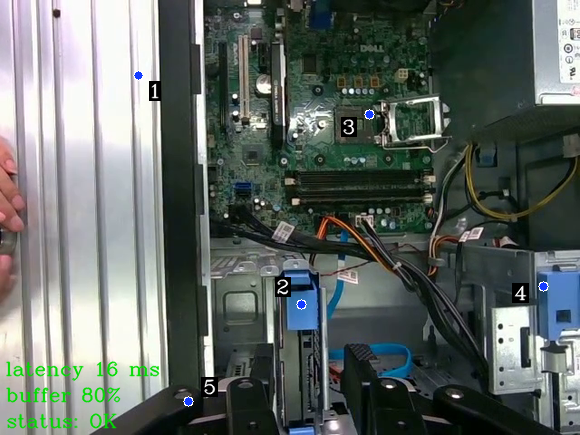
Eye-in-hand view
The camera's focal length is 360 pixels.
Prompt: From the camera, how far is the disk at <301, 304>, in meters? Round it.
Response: Approximately 0.24m.

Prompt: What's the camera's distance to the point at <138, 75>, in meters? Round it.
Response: The point at <138, 75> sits about 0.39m away.

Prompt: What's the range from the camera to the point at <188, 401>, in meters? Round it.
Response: 0.10m, roughly.

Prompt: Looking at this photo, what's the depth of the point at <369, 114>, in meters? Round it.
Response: The depth is 0.39m.

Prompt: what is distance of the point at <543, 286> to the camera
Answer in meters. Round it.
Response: About 0.25m.

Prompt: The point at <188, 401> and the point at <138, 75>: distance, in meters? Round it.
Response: My estimate is 0.39m.

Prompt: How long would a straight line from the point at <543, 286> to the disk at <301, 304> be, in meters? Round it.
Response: Estimated: 0.17m.

